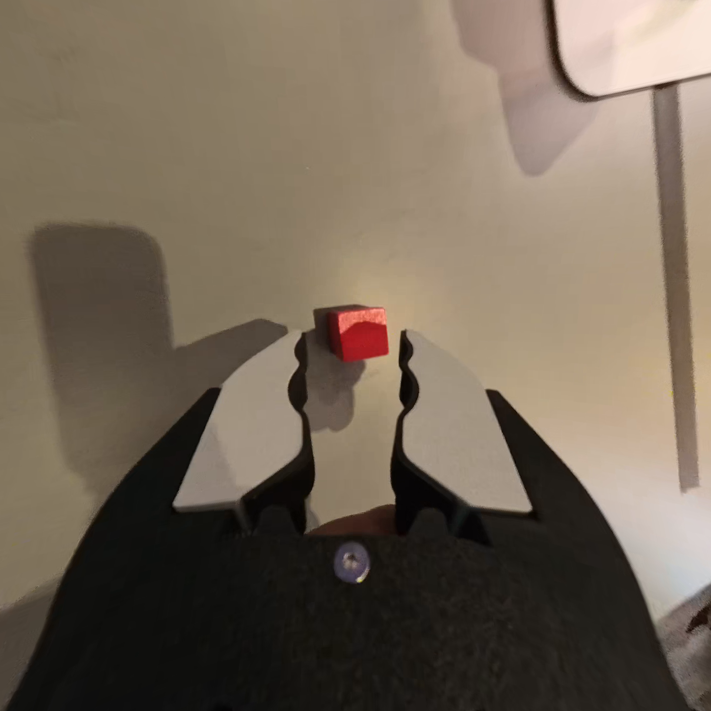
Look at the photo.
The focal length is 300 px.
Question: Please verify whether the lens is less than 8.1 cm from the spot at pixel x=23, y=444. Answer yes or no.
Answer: no

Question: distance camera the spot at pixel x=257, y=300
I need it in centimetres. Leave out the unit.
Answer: 15.9

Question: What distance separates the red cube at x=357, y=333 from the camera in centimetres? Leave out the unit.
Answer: 15.0

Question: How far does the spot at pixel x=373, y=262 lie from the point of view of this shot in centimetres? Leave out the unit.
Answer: 17.2

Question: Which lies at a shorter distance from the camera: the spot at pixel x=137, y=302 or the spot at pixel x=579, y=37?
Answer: spot at pixel x=137, y=302

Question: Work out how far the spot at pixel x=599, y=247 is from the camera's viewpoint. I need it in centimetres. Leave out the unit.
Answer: 21.1

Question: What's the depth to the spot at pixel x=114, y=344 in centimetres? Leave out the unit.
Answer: 14.5

